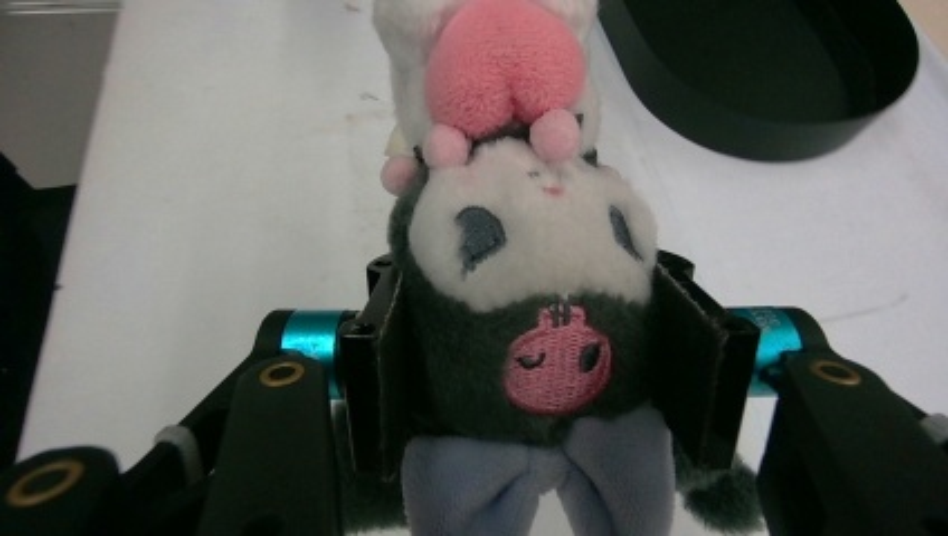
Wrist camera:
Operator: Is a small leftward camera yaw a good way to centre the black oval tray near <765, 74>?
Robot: No.
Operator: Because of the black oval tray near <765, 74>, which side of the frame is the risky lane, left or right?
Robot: Right.
